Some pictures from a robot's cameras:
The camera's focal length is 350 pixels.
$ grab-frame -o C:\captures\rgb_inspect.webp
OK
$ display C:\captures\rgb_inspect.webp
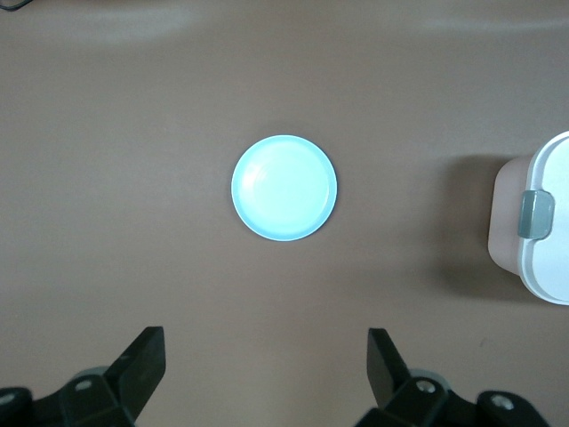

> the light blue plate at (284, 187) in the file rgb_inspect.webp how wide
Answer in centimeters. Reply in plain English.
Something like 18.7 cm.
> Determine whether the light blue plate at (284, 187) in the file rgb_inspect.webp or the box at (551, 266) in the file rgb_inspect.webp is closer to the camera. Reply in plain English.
It looks like the box is nearer.
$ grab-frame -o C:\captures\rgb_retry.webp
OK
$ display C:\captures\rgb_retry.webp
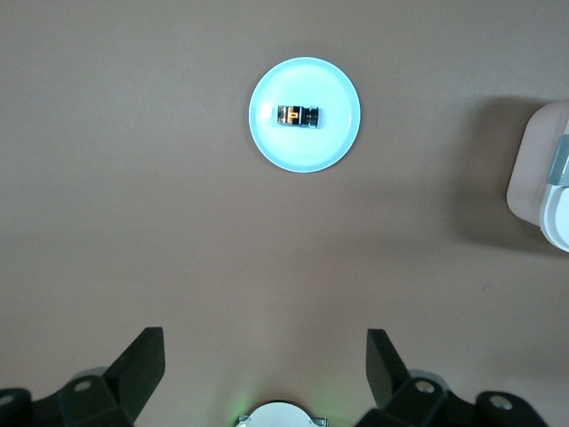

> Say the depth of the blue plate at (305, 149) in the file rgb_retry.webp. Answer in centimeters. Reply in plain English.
That's 59.7 cm.
